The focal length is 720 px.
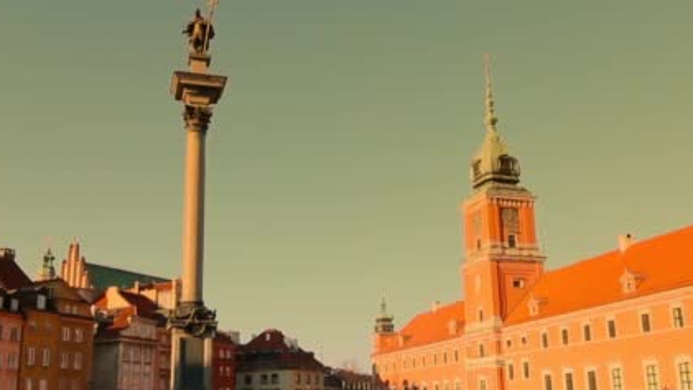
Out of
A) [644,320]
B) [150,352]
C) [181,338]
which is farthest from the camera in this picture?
[150,352]

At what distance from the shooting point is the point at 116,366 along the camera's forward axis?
74.4 meters

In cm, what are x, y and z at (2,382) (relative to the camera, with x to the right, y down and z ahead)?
(-2899, 1582, 6030)

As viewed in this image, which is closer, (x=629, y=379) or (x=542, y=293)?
(x=629, y=379)

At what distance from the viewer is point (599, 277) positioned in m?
66.0

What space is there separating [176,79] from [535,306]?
4739 cm

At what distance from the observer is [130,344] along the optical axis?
250ft

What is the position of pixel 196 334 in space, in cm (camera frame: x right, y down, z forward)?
(-680, 636, 3254)

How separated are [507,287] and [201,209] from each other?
5121cm

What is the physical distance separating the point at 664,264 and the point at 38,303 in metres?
54.9

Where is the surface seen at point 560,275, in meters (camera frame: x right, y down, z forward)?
(22.28, 8.41, 74.63)

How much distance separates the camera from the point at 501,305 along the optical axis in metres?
77.1

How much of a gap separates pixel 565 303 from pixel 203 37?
4373cm

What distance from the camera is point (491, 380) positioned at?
245 feet

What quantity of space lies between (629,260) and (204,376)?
4462cm

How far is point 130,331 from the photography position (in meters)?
76.8

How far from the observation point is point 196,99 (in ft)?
118

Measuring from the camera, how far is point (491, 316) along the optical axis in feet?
251

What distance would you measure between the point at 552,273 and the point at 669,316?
24.6 meters

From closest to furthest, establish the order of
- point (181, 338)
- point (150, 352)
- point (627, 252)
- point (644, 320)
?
point (181, 338), point (644, 320), point (627, 252), point (150, 352)

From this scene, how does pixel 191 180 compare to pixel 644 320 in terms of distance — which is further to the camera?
pixel 644 320

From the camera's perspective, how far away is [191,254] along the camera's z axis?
33.5 metres

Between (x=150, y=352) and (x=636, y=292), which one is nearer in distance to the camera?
(x=636, y=292)
